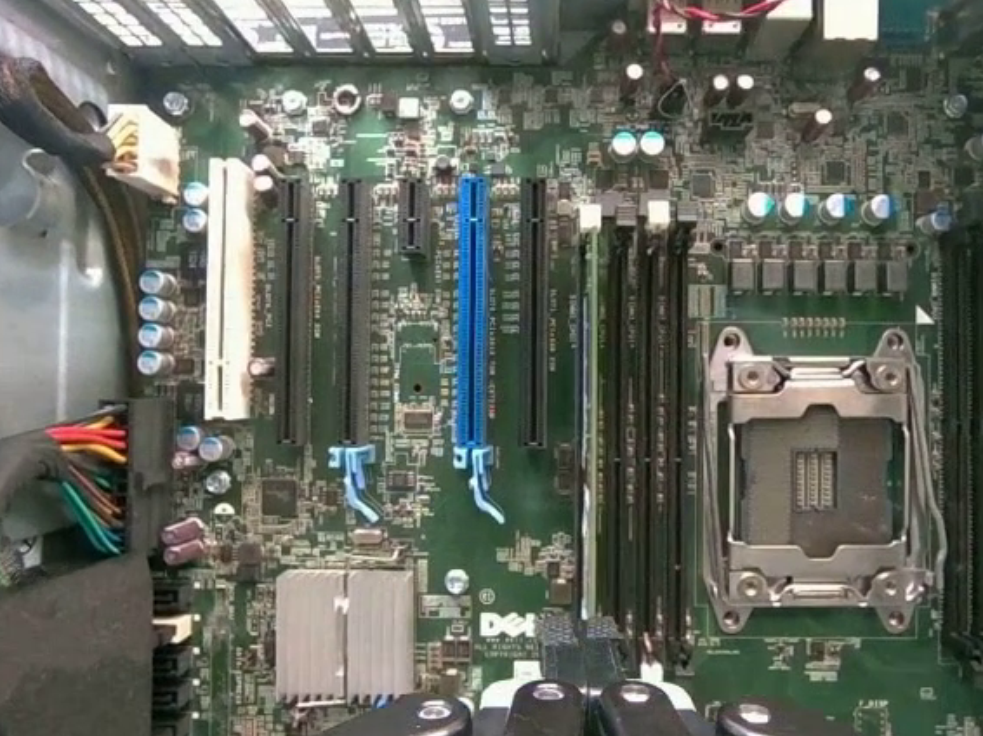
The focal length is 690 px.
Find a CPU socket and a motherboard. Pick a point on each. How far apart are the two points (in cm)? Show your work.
CPU socket: pixel (817, 460), depth ≈ 23.3 cm
Motherboard: pixel (674, 344), depth ≈ 23.4 cm
Offset across the image ≈ 6.3 cm
Depth offset = 23.4 − 23.3 = 0.1 cm
Total distance = √(offset across the image² + depth offset²) = √(6.3² + 0.1²) = 6.3 cm
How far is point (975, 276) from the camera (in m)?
0.233
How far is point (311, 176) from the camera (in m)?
0.239
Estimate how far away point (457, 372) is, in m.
0.229
